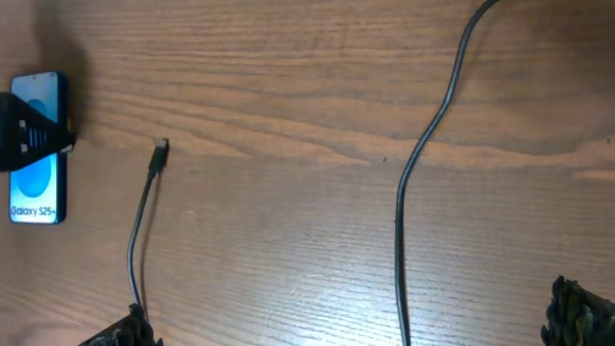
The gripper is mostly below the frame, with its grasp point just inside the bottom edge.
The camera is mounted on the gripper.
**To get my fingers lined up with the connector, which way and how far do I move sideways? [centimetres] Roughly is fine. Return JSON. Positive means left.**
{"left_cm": 16}

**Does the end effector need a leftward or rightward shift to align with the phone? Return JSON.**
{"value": "left"}

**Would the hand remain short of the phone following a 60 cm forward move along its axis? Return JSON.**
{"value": false}

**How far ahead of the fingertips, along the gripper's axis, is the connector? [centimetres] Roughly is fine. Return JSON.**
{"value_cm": 26}

